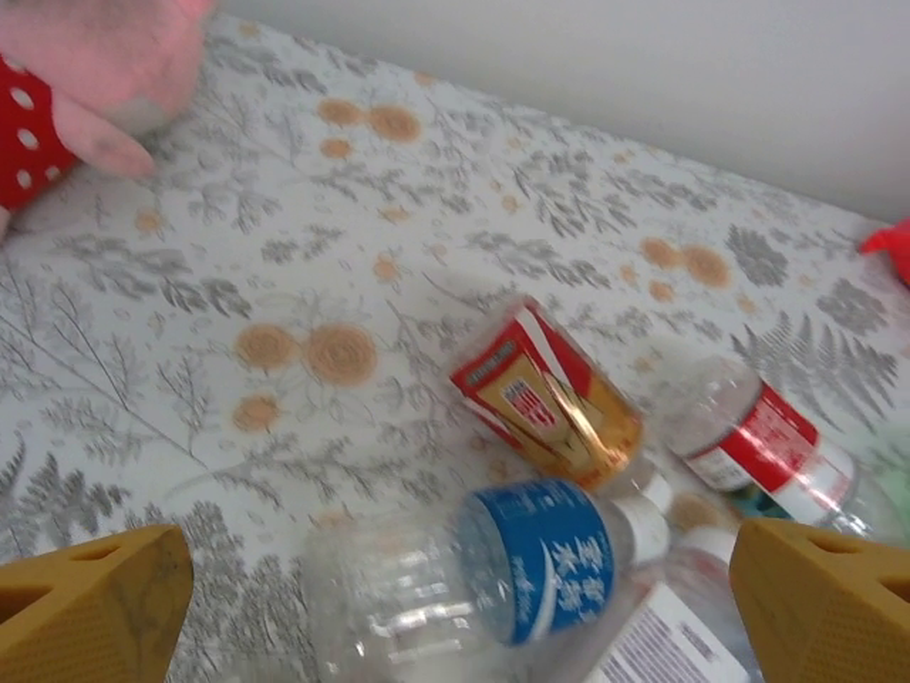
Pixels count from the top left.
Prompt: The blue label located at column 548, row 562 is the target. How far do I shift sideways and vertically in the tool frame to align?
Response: right: 3.6 centimetres, down: 10.2 centimetres

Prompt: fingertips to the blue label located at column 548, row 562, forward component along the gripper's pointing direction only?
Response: 9.3 centimetres

